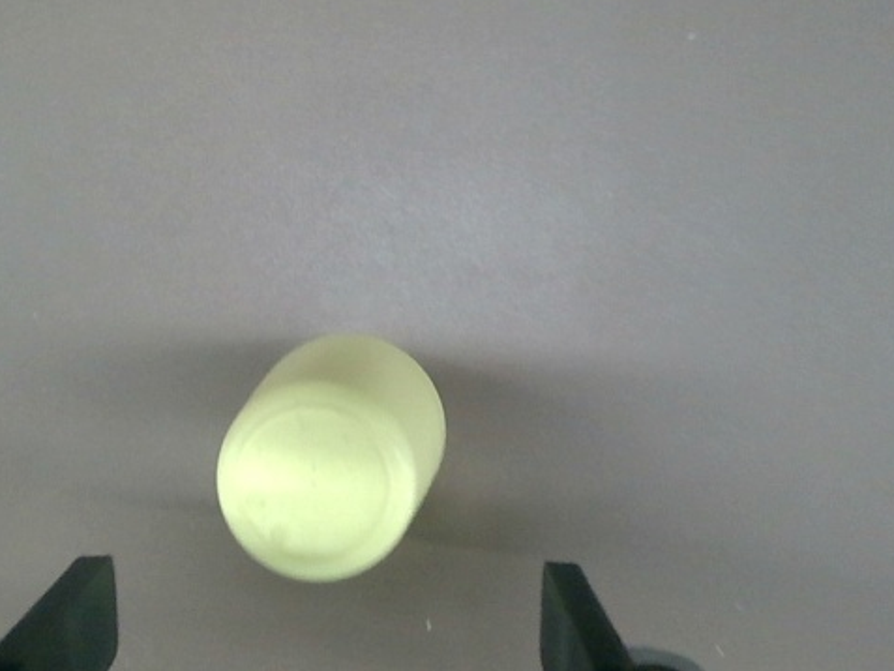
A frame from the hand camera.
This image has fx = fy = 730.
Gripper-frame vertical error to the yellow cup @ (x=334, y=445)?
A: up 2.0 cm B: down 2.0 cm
A
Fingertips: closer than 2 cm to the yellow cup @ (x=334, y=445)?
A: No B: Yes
A
